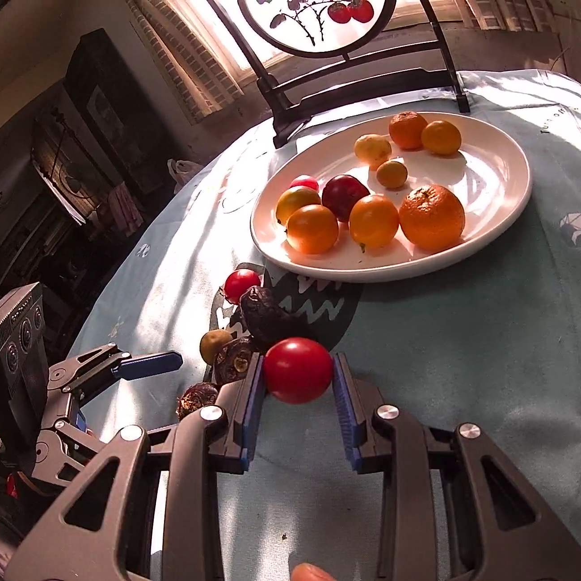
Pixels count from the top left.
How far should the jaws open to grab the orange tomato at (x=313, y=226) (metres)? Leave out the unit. 0.038
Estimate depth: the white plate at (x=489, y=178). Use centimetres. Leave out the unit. 17.9
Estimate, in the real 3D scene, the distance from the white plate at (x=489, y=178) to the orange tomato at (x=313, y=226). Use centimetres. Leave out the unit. 16.0
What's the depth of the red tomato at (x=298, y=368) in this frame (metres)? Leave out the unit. 0.110
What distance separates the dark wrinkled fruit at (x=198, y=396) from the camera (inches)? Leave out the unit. 6.6
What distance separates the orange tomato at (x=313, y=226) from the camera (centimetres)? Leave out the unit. 19.2
